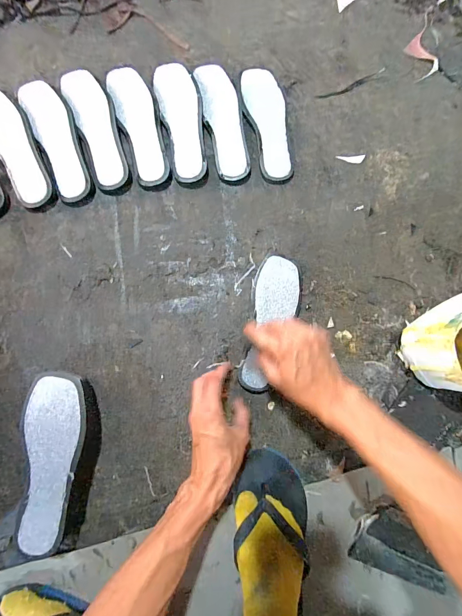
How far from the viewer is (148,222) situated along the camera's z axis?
54.2 cm

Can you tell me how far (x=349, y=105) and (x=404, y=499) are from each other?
0.660m

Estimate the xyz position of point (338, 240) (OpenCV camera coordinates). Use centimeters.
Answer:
(19.5, -12.4, 56.6)

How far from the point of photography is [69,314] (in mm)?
506

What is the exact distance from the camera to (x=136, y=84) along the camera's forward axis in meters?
0.556

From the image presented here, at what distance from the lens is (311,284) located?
553 mm

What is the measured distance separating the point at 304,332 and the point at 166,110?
1.518 feet

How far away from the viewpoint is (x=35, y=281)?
0.510 meters

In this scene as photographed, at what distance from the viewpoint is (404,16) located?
653mm

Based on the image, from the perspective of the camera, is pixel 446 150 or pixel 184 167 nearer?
pixel 184 167

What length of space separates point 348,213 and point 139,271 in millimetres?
395

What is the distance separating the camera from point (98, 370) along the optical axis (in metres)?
0.501

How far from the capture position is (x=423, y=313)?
55.3 cm

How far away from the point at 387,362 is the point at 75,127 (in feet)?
2.211

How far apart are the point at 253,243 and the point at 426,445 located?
38.3 centimetres

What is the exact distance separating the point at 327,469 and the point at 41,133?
28.72 inches

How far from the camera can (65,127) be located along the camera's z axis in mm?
531

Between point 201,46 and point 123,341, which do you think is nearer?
point 123,341

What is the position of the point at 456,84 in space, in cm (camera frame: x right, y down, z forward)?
(46.0, -45.7, 63.4)

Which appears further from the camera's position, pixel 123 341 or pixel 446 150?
pixel 446 150

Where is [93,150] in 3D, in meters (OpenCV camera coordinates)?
(-0.237, -0.273, 0.537)
